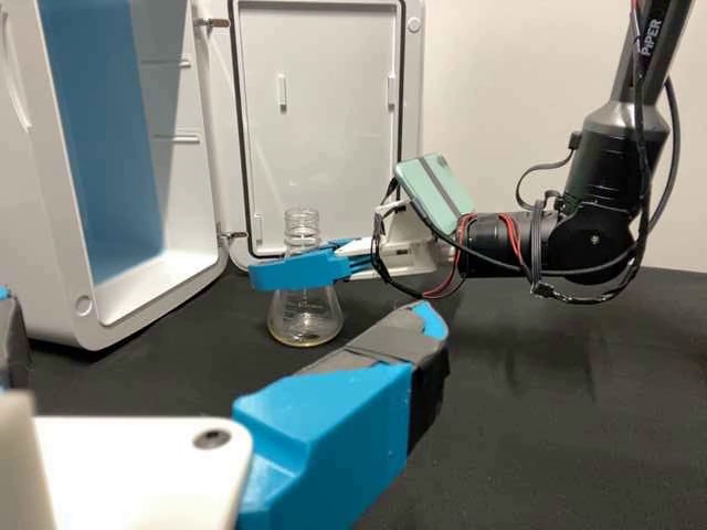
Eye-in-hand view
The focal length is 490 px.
The depth of the surface at (129, 250) minus the depth of the flask located at (305, 320) comes out to 6 inches.
The surface at (29, 276) is at a depth of 17 inches.
The depth of the surface at (249, 43) is 23 inches.
The range from the camera to the surface at (106, 52) is 23 inches.
Straight-line distance, the flask located at (305, 320) to the surface at (133, 123): 14 inches.
The surface at (133, 123) sits 24 inches from the camera.
The Euclidean distance from the surface at (197, 224) to the surface at (249, 43) measures 9 inches.
